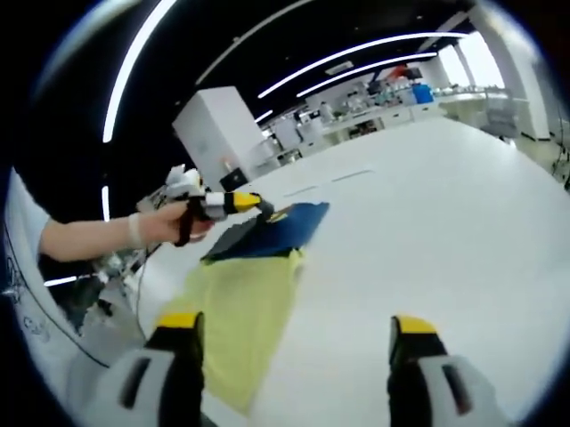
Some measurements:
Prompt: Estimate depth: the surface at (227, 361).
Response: 176 millimetres.

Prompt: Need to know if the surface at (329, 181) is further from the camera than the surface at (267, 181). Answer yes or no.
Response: No.

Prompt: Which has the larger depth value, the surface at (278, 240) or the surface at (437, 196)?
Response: The surface at (278, 240).

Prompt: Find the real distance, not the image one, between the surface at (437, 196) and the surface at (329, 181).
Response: 331 millimetres.

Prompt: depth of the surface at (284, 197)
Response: 612 millimetres.

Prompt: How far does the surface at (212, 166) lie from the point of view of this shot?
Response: 2938 millimetres.

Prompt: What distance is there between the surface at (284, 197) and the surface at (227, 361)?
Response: 514 millimetres.

